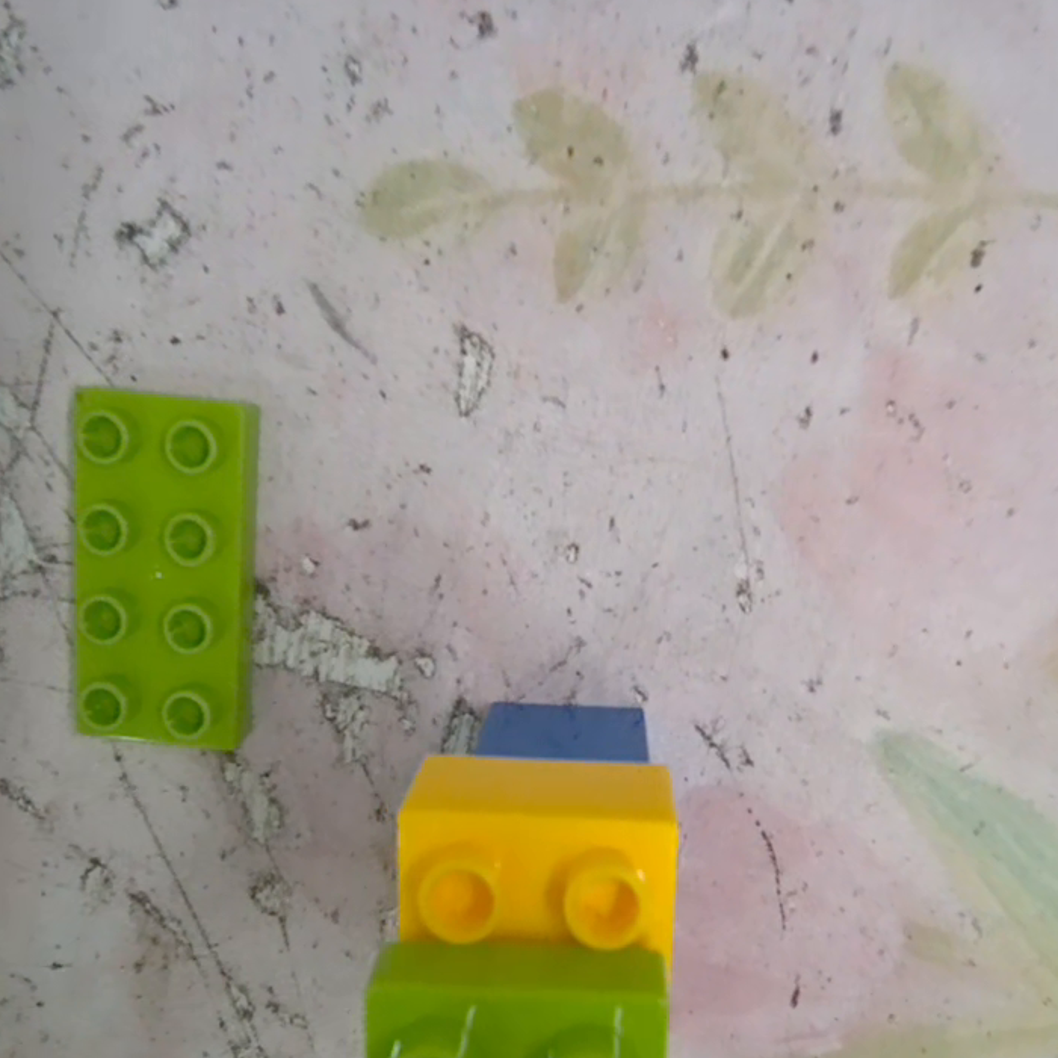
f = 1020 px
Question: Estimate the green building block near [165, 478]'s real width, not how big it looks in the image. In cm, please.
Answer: approximately 3.3 centimetres

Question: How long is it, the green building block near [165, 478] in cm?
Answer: approximately 6.2 centimetres

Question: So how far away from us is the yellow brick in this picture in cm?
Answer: approximately 11.3 centimetres

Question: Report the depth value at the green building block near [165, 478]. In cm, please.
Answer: approximately 19.1 centimetres

